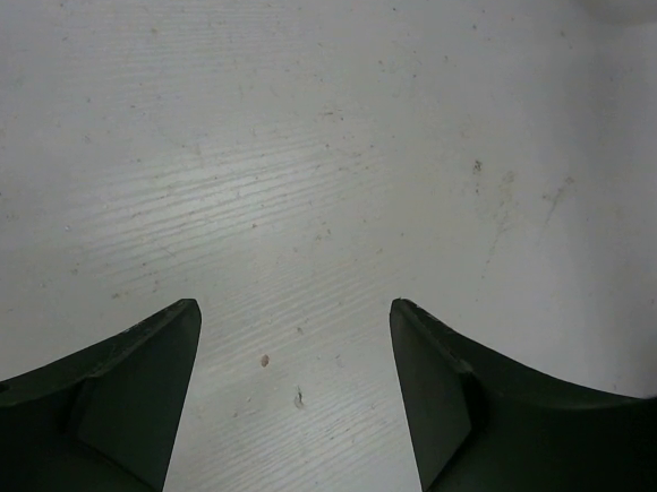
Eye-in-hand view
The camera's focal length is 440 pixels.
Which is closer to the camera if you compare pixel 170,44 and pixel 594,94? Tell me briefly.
Between pixel 170,44 and pixel 594,94, the one that comes first in depth is pixel 170,44.
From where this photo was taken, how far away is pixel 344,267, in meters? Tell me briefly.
The z-distance from the camera to pixel 344,267 is 0.253 metres.
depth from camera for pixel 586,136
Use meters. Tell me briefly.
The camera sees pixel 586,136 at a depth of 0.380 metres.
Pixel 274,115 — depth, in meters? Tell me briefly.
From the viewpoint of this photo, pixel 274,115 is 0.247 metres away.
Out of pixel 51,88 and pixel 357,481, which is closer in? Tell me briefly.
Comparing pixel 51,88 with pixel 357,481, the nearer to the camera is pixel 51,88.
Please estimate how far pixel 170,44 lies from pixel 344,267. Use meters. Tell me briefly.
Pixel 344,267 lies at a distance from pixel 170,44 of about 0.150 metres.
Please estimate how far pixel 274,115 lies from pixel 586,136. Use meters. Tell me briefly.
The real-world distance between pixel 274,115 and pixel 586,136 is approximately 0.280 metres.
